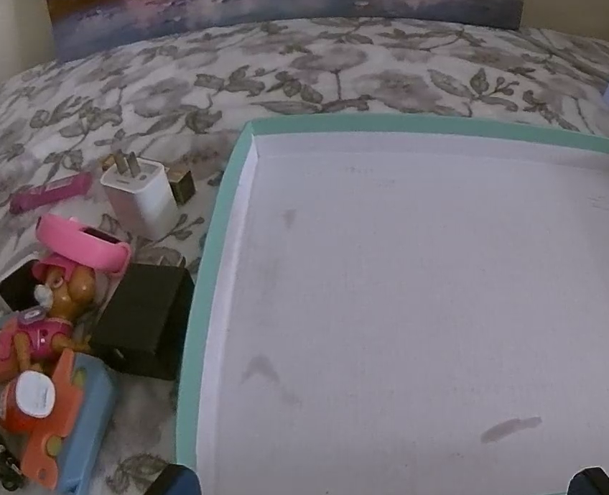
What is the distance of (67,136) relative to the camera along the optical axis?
1.232 feet

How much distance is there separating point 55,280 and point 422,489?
0.220 meters

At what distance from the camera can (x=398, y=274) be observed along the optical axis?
23.1 cm

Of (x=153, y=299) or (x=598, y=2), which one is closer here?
(x=153, y=299)

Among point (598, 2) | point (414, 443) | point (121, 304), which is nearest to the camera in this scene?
point (414, 443)

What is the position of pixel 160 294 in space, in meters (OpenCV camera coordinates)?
(-0.072, 0.020, 0.211)

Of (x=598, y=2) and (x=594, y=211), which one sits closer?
(x=594, y=211)

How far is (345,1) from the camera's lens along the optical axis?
0.459 m

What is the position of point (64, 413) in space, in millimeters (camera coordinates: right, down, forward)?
(-121, 72, 182)

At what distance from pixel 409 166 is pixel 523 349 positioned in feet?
0.467

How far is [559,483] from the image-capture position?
5.99 inches

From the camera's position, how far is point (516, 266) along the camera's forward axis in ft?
0.748

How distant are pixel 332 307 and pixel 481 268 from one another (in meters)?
0.085

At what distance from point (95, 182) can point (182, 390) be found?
21.8cm

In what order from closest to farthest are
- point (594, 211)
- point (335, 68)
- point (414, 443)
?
1. point (414, 443)
2. point (594, 211)
3. point (335, 68)

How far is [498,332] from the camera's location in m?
0.203

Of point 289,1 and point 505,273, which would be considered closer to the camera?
point 505,273

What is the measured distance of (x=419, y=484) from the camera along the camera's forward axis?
0.534ft

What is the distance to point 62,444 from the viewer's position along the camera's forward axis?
0.571 ft

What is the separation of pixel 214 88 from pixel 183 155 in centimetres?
9.8

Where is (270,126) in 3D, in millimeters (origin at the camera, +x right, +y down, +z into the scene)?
(-24, -81, 288)

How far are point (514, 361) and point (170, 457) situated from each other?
17.4 cm

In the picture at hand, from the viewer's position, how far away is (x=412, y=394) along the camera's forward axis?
0.189 m
